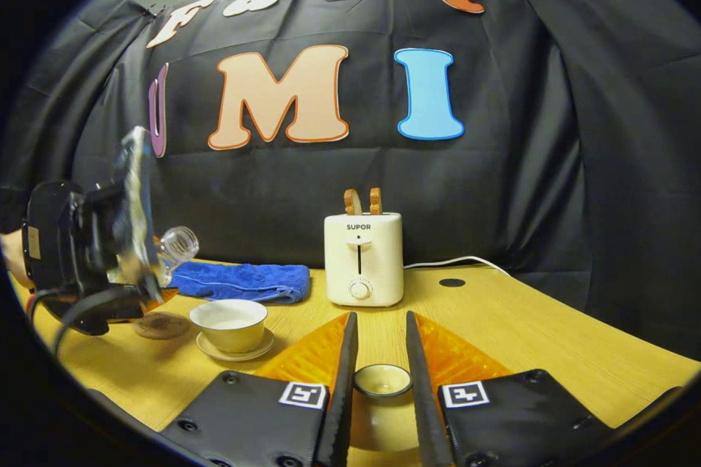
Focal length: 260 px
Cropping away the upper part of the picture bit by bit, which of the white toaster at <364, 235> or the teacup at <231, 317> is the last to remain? The teacup
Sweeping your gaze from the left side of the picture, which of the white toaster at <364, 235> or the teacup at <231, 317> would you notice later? The white toaster
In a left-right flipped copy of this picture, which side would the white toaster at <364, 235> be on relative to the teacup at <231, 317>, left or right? Left
